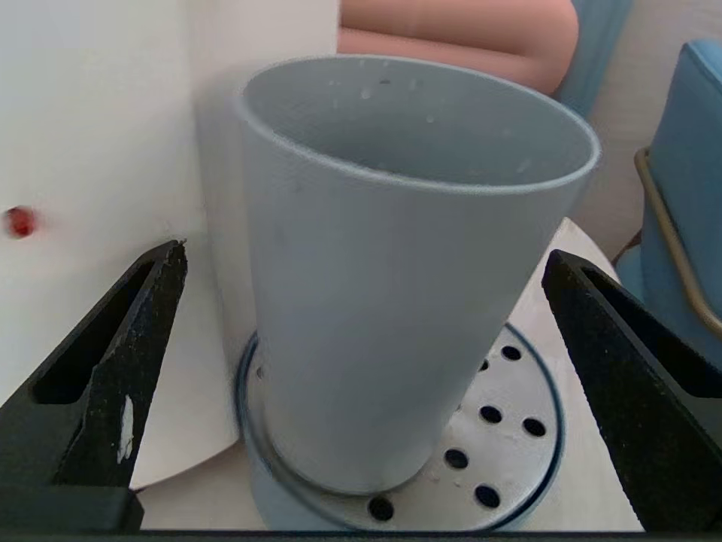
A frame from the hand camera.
For this photo, is the spot at (715, 434) or the spot at (526, 436) closer to the camera?
=> The spot at (715, 434).
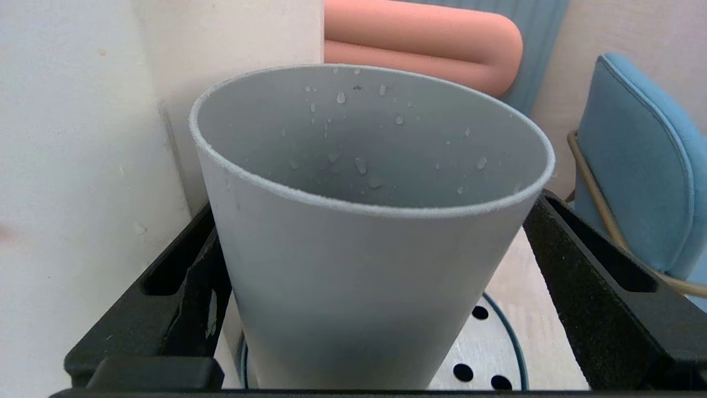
For this photo, is the spot at (545, 104) or the spot at (616, 375) closer to the camera?
=> The spot at (616, 375).
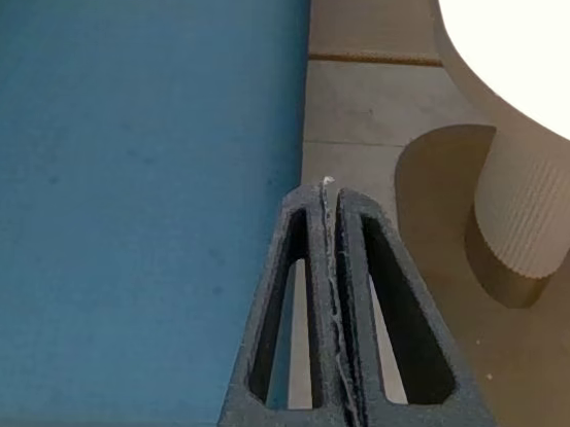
For this photo, is the spot at (20, 366) or the spot at (507, 363) closer to the camera?
=> The spot at (20, 366).
